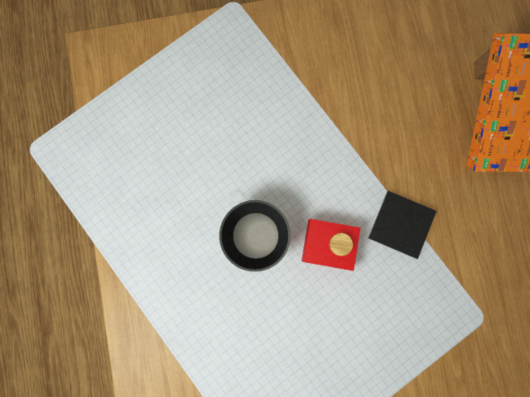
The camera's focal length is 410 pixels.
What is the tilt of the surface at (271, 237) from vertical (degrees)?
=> 90 degrees.
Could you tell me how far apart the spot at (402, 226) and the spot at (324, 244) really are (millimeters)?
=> 140 millimeters.
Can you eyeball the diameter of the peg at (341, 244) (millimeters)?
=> 35 millimeters.
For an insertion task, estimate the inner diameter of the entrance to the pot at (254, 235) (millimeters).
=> 101 millimeters.
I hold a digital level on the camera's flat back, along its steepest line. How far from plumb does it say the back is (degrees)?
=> 85 degrees.
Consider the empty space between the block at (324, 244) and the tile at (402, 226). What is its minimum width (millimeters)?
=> 22 millimeters.
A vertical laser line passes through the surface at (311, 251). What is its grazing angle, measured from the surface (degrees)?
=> 90 degrees.
